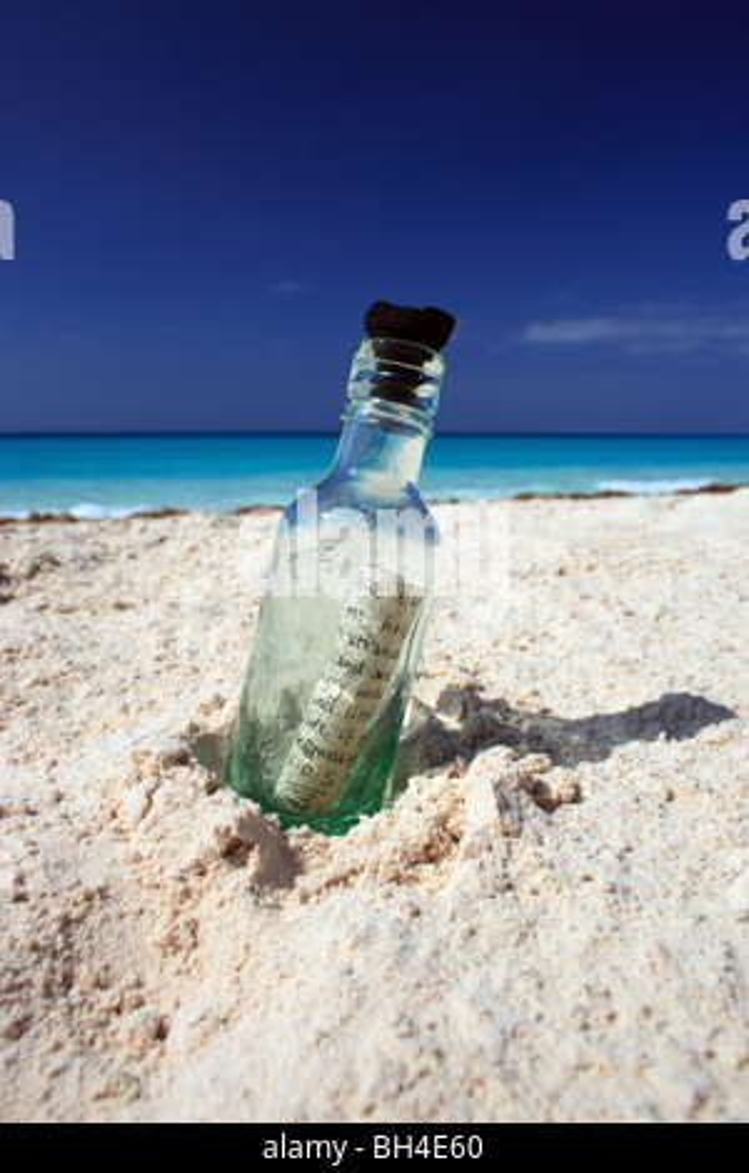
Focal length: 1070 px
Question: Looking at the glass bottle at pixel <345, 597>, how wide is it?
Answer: 53 mm.

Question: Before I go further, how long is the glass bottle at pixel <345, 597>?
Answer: 177 mm.

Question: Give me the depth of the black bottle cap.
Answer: 326 mm.

